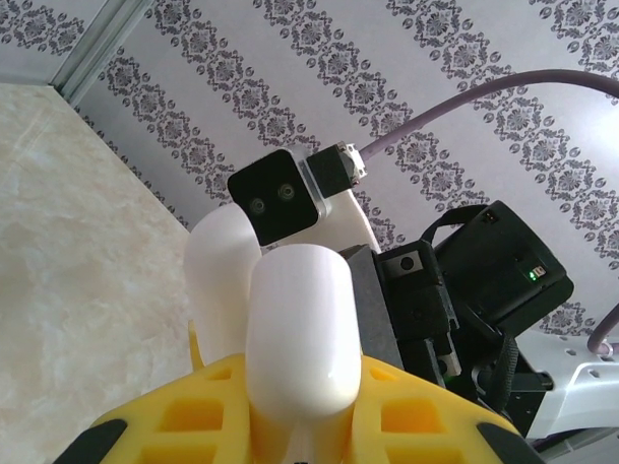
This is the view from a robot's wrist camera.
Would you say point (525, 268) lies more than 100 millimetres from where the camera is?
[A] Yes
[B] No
[A] Yes
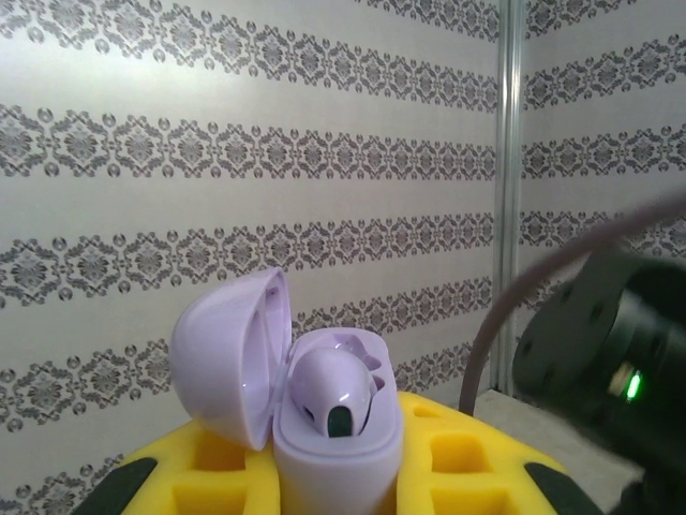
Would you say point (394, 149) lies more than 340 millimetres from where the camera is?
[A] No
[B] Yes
[B] Yes
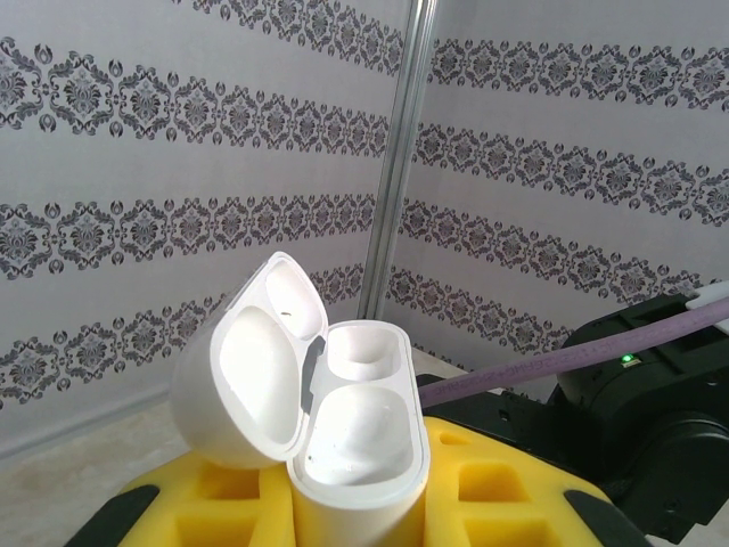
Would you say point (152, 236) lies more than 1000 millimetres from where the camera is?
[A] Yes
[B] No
[B] No
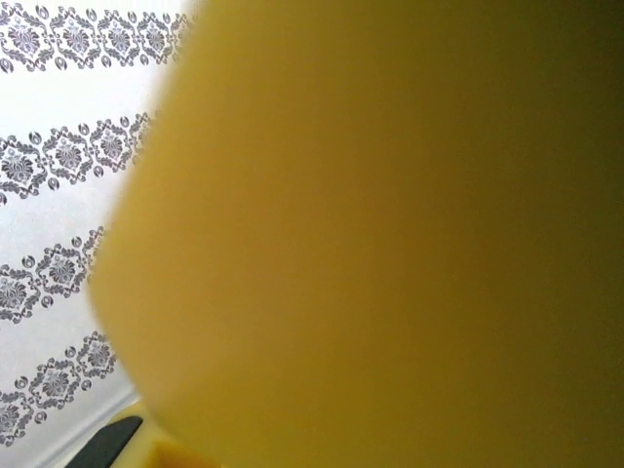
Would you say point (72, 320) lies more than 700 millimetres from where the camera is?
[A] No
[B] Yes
[A] No
